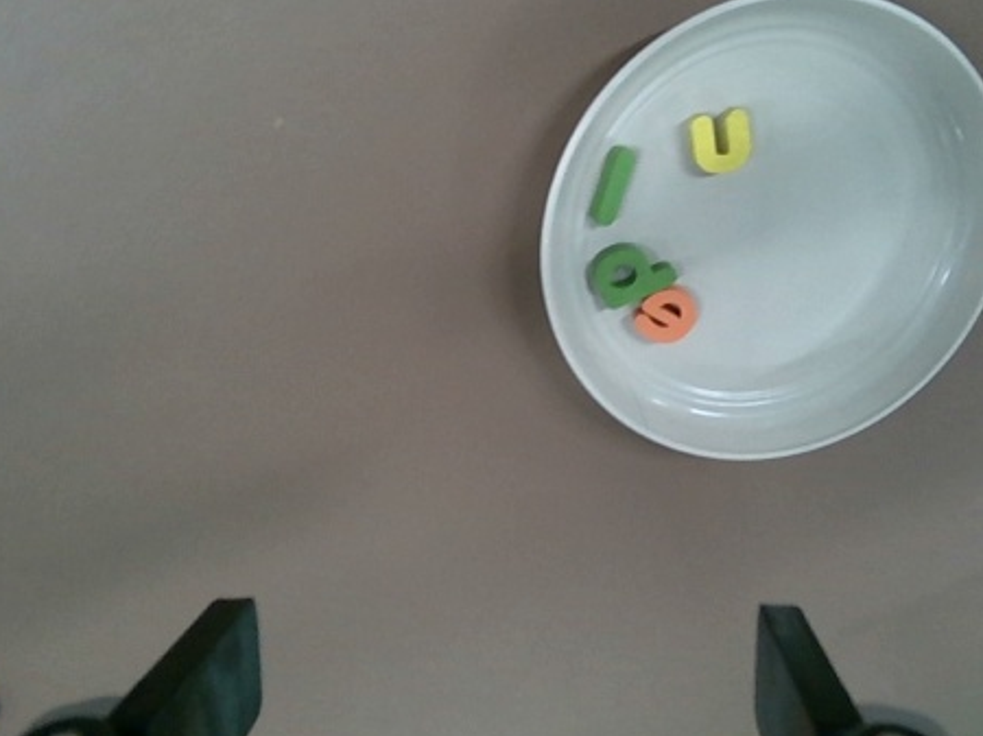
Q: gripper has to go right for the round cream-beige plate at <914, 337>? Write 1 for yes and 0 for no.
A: 1
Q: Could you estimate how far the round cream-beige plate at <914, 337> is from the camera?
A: 38.1 centimeters.
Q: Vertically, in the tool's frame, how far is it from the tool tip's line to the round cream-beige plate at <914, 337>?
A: Up by 2.4 centimeters.
